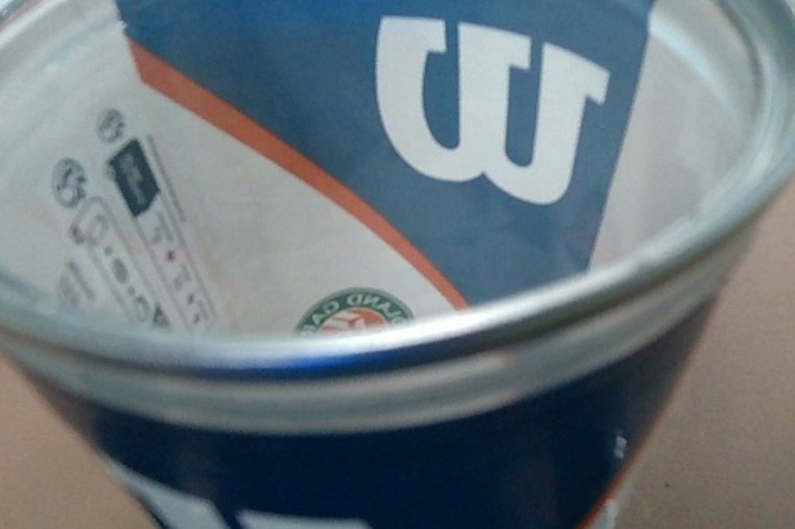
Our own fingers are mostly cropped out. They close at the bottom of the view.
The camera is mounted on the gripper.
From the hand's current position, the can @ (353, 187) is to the left.
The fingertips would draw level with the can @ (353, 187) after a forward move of 1 cm.
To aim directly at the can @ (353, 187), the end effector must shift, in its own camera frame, up.
